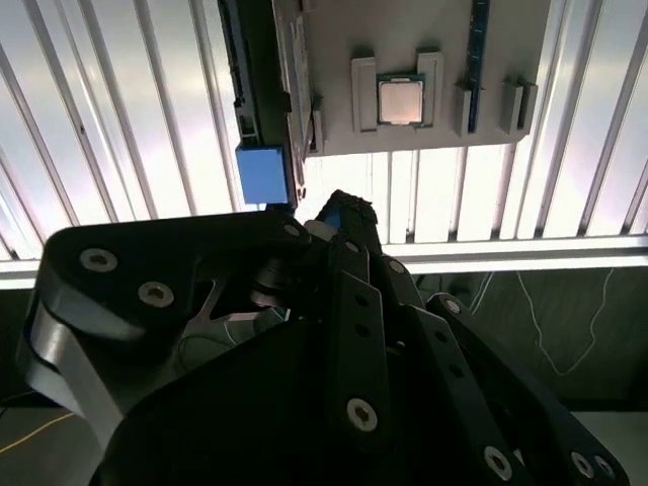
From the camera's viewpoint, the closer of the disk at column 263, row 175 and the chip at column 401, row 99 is the disk.
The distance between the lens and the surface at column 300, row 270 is 11.2 centimeters.
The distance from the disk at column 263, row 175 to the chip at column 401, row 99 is 16.3 centimeters.
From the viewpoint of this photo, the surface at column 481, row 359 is 10.4 centimeters away.
